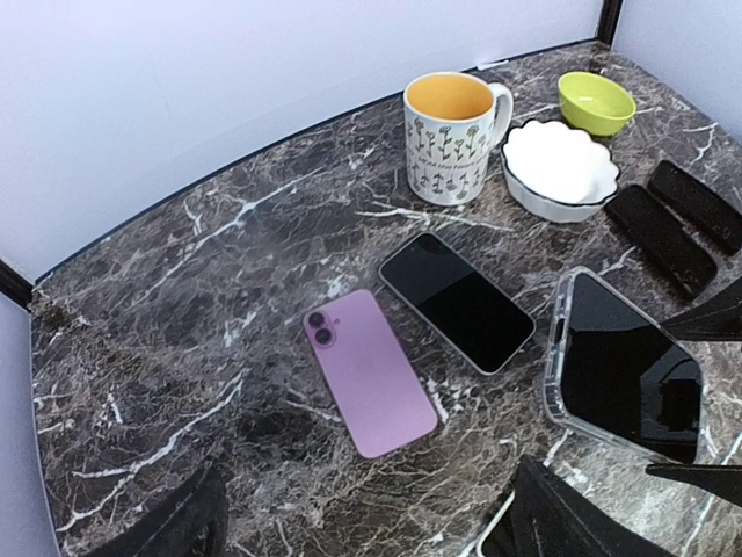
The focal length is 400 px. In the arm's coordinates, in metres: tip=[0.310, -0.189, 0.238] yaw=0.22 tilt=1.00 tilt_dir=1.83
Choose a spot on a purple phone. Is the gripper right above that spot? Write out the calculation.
Purple phone: at (385, 406)
Where the gripper would land: (389, 503)
Offset right in the image ≈ -0.001 m
Offset up in the image ≈ 0.079 m
Image right, in the arm's axes = (cos(yaw), sin(yaw)) = (cos(0.22), sin(0.22)) = (0.976, 0.218)
Image up, in the arm's axes = (-sin(yaw), cos(yaw)) = (-0.218, 0.976)
Move = offset right × image right + offset up × image up = -0.001 × (0.976, 0.218) + 0.079 × (-0.218, 0.976) = (-0.018, 0.077) m
Goal = tip + move = (0.310, -0.189) + (-0.018, 0.077) = (0.292, -0.112) m
Distance to move = √((-0.018)² + 0.077²) = 0.079 m
Lined up (within 0.02 m)? 0.079 ≥ 0.02, so no
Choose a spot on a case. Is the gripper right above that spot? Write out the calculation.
Case: at (554, 406)
Where the gripper would land: (389, 503)
Offset right in the image ≈ 0.071 m
Offset up in the image ≈ 0.028 m
Image right, in the arm's axes = (cos(yaw), sin(yaw)) = (cos(0.22), sin(0.22)) = (0.976, 0.218)
Image up, in the arm's axes = (-sin(yaw), cos(yaw)) = (-0.218, 0.976)
Move = offset right × image right + offset up × image up = 0.071 × (0.976, 0.218) + 0.028 × (-0.218, 0.976) = (0.063, 0.043) m
Goal = tip + move = (0.310, -0.189) + (0.063, 0.043) = (0.373, -0.146) m
Distance to move = √(0.063² + 0.043²) = 0.076 m
Lined up (within 0.02 m)? 0.076 ≥ 0.02, so no
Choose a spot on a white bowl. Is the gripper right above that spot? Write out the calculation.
White bowl: at (560, 173)
Where the gripper would land: (389, 503)
Offset right in the image ≈ 0.217 m
Offset up in the image ≈ 0.321 m
Image right, in the arm's axes = (cos(yaw), sin(yaw)) = (cos(0.22), sin(0.22)) = (0.976, 0.218)
Image up, in the arm's axes = (-sin(yaw), cos(yaw)) = (-0.218, 0.976)
Move = offset right × image right + offset up × image up = 0.217 × (0.976, 0.218) + 0.321 × (-0.218, 0.976) = (0.142, 0.361) m
Goal = tip + move = (0.310, -0.189) + (0.142, 0.361) = (0.452, 0.172) m
Distance to move = √(0.142² + 0.361²) = 0.388 m
Lined up (within 0.02 m)? 0.388 ≥ 0.02, so no
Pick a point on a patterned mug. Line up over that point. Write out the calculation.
Patterned mug: at (438, 163)
Where the gripper would land: (389, 503)
Offset right in the image ≈ 0.061 m
Offset up in the image ≈ 0.283 m
Image right, in the arm's axes = (cos(yaw), sin(yaw)) = (cos(0.22), sin(0.22)) = (0.976, 0.218)
Image up, in the arm's axes = (-sin(yaw), cos(yaw)) = (-0.218, 0.976)
Move = offset right × image right + offset up × image up = 0.061 × (0.976, 0.218) + 0.283 × (-0.218, 0.976) = (-0.002, 0.290) m
Goal = tip + move = (0.310, -0.189) + (-0.002, 0.290) = (0.308, 0.101) m
Distance to move = √((-0.002)² + 0.290²) = 0.290 m
Lined up before the move (within 0.02 m)? 0.290 ≥ 0.02, so no
